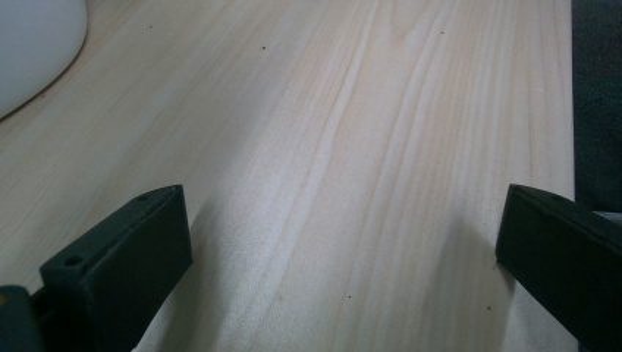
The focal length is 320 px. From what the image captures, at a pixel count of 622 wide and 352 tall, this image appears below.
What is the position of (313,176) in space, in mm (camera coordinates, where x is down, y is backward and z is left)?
(0, -110, -1)

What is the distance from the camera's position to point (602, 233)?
5.8 cm

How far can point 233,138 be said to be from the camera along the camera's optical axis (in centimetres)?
11.6

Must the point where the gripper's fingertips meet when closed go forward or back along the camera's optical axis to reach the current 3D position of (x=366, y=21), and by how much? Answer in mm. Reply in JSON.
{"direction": "forward", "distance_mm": 33}

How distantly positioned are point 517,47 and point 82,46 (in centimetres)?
19.0

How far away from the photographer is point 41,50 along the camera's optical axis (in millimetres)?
116

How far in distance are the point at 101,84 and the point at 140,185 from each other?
52 millimetres

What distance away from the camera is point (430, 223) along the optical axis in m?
0.10

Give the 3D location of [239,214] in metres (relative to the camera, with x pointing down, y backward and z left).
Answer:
(0.012, -0.103, 0.023)

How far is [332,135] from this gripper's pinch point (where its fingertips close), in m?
0.02

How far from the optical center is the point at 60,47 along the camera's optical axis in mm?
122

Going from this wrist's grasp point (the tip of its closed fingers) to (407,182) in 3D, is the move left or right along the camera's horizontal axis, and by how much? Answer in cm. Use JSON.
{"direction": "right", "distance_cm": 2.3}

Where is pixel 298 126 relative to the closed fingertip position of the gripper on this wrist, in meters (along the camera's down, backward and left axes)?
(-0.026, -0.006, 0.014)

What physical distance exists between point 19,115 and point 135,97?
0.04 m

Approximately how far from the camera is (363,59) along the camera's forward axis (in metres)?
0.14

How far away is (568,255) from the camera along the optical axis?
0.06 m

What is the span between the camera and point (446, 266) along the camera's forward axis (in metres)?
0.10

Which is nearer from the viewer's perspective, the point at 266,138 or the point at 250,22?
the point at 266,138

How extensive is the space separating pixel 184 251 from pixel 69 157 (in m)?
0.07

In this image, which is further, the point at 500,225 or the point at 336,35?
the point at 336,35

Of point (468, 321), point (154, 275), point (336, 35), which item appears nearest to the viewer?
point (154, 275)

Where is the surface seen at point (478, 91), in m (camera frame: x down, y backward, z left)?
(-0.034, -0.128, -0.068)

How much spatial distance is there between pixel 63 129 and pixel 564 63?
0.670ft

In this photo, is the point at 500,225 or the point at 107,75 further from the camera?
the point at 107,75

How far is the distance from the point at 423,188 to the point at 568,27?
0.12 m

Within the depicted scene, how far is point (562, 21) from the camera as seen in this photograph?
14.9 centimetres

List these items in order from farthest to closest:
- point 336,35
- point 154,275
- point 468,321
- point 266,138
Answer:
point 336,35
point 266,138
point 468,321
point 154,275
